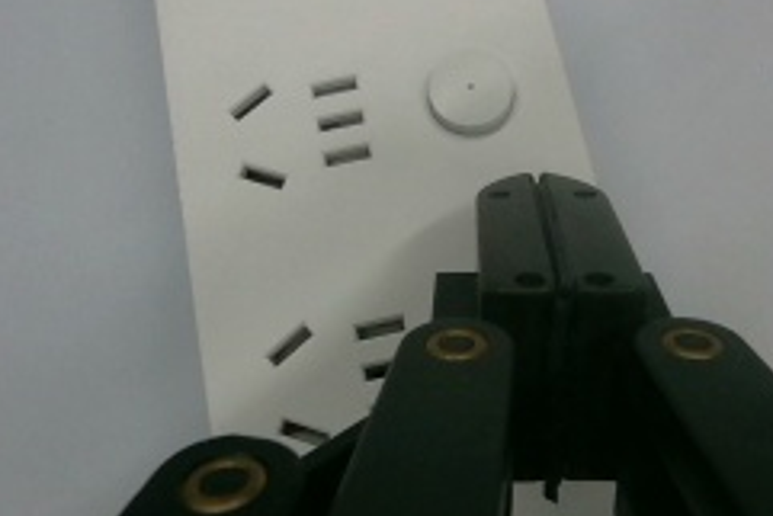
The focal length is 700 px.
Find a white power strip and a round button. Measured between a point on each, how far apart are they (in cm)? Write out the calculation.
White power strip: at (367, 81), depth ≈ 12.3 cm
Round button: at (469, 84), depth ≈ 12.1 cm
Offset across the image ≈ 1.8 cm
Depth offset = 12.3 - 12.1 = 0.2 cm
Straight-line distance = √(offset across the image² + depth offset²) = √(1.8² + 0.2²) = 1.8 cm
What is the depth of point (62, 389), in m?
0.139
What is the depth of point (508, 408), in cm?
6.7
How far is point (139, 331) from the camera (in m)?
0.141
